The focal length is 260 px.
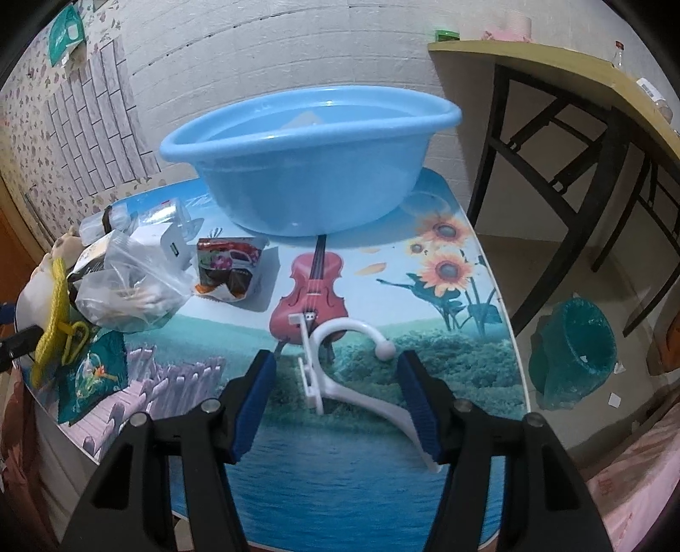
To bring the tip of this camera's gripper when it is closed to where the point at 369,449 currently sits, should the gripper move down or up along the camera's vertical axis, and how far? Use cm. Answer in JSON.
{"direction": "down", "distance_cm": 3.6}

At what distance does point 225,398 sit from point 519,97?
0.876 meters

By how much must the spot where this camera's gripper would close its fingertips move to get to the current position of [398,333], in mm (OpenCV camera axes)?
(32, -10, 9)

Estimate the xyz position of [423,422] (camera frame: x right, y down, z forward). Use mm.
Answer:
(29, 47, 77)

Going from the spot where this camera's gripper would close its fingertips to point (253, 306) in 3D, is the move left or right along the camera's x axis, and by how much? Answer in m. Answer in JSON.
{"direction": "left", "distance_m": 0.054}

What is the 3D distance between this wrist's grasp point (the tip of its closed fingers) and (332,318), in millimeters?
26

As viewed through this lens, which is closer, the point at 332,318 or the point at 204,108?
the point at 332,318

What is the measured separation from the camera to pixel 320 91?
0.856ft

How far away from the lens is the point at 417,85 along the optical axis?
0.514 meters

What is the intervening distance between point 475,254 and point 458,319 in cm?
6.5

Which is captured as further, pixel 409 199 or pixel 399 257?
pixel 409 199

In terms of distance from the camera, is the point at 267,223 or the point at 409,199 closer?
the point at 267,223

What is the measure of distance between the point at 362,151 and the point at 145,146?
3.070 feet

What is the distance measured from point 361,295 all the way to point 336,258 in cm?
3.8

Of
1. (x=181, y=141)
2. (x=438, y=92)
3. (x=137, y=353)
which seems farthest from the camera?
(x=438, y=92)

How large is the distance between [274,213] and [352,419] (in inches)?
5.23

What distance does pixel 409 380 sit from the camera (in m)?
0.097

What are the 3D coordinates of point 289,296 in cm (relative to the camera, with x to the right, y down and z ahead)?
(-3.0, 0.6, 16.1)

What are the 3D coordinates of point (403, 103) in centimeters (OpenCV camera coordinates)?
(7.1, -19.5, 22.2)

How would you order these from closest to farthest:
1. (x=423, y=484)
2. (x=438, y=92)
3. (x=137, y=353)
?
1. (x=423, y=484)
2. (x=137, y=353)
3. (x=438, y=92)

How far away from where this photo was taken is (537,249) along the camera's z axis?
0.863m

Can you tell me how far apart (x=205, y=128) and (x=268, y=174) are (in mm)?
161

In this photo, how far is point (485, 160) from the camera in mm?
553

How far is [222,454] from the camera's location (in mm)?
59

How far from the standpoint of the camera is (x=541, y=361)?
555 mm

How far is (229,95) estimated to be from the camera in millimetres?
538
